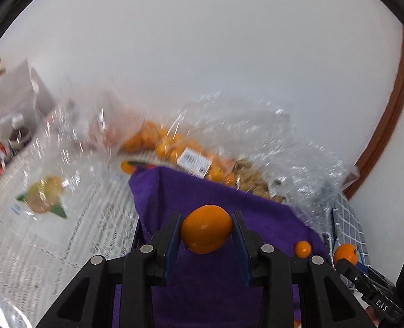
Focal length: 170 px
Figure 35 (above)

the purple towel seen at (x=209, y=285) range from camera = 0.16 meters
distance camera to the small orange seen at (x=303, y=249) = 0.23 meters
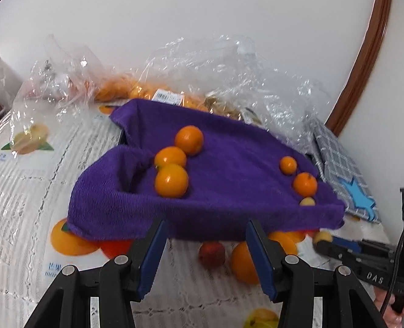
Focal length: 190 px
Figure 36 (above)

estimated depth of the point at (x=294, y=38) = 0.41 meters
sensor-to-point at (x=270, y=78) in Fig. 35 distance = 0.35 meters
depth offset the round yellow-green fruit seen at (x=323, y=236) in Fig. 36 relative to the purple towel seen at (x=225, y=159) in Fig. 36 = -0.09 meters
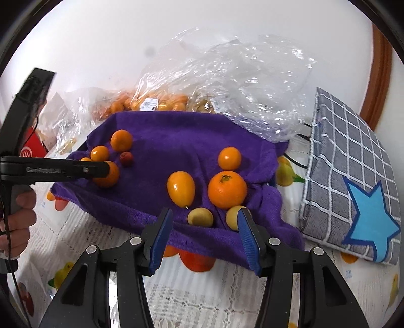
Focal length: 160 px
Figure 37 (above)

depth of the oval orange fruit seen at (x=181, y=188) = 0.17 meters
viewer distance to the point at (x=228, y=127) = 0.25 meters
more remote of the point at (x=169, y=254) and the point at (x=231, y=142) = The point at (x=231, y=142)
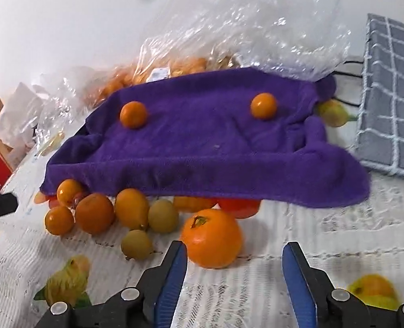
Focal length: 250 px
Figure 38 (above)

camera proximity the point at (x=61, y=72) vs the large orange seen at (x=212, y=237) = The large orange seen at (x=212, y=237)
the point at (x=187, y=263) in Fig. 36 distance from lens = 0.14 meters
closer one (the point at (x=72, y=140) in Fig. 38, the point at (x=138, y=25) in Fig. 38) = The point at (x=72, y=140) in Fig. 38
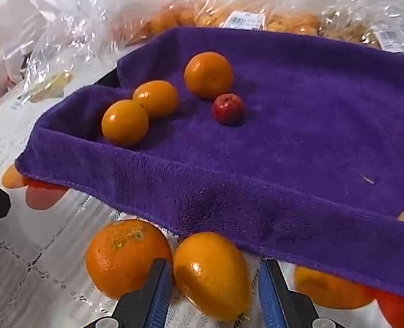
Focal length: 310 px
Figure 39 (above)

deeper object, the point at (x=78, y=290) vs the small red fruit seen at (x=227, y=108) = The small red fruit seen at (x=227, y=108)
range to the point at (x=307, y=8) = 0.34 meters
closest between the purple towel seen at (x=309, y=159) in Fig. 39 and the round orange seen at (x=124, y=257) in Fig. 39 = The round orange
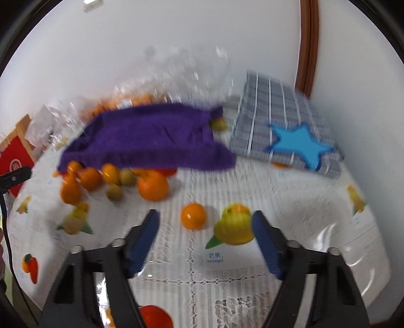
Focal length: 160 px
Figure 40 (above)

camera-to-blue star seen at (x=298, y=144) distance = 0.26 meters
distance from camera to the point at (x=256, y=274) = 0.14 meters
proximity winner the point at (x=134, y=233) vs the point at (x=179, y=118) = The point at (x=134, y=233)
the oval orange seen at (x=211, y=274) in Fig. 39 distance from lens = 0.11 meters
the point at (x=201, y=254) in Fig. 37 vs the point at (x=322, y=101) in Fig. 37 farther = The point at (x=322, y=101) in Fig. 37
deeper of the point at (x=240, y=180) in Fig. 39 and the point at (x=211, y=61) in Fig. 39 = The point at (x=211, y=61) in Fig. 39
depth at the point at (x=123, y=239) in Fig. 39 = 0.13 meters
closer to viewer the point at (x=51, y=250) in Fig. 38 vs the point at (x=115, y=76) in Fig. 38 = The point at (x=51, y=250) in Fig. 38
